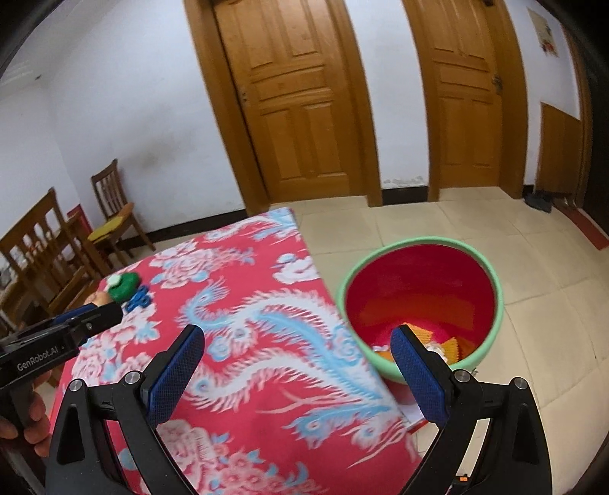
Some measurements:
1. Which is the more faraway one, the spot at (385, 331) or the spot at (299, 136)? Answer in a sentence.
Comparing how far the spot at (385, 331) and the spot at (299, 136) are from the camera, the farther is the spot at (299, 136).
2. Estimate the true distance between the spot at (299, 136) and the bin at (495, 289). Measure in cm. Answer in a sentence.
From the spot at (299, 136) to the bin at (495, 289) it is 163.7 cm.
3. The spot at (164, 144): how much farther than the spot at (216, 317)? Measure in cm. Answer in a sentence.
The depth offset of the spot at (164, 144) relative to the spot at (216, 317) is 108.6 cm.
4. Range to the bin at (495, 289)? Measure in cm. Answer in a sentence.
Relative to the camera, the bin at (495, 289) sits at a depth of 23.5 cm.
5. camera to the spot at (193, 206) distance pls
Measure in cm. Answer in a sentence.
The spot at (193, 206) has a depth from the camera of 173.0 cm.
